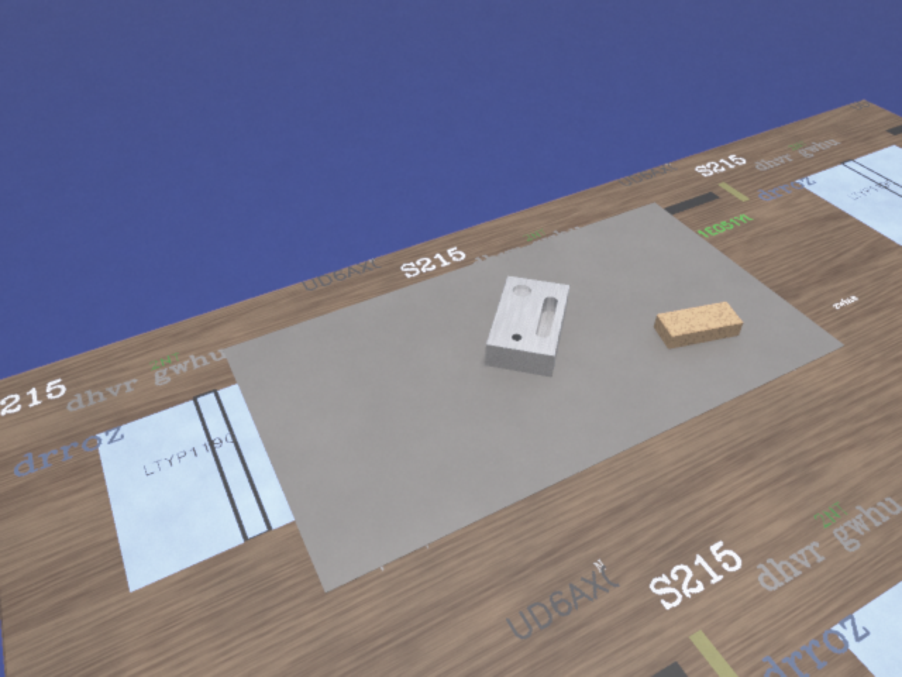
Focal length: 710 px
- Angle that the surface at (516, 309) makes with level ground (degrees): 0
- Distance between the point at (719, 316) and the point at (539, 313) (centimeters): 14.4
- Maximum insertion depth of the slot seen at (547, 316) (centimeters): 1.6
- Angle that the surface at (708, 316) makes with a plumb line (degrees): 90
